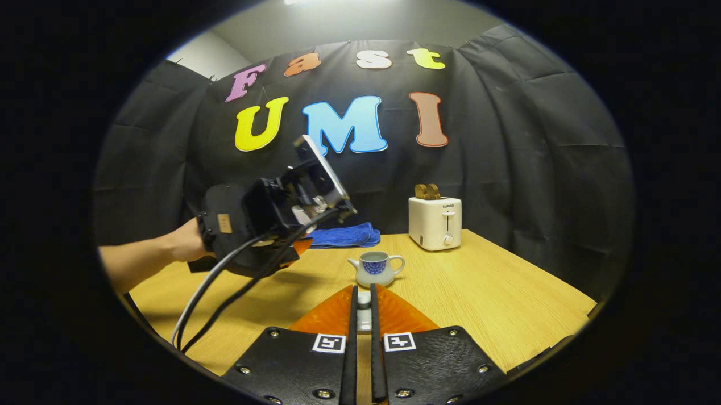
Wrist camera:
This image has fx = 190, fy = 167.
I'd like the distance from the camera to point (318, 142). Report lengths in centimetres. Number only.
70.3
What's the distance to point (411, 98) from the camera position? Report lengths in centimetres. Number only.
68.2
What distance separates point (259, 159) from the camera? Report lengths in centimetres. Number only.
71.5
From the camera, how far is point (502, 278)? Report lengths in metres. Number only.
0.261
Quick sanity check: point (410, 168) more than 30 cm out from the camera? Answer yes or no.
yes
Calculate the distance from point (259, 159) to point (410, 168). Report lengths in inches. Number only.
26.2
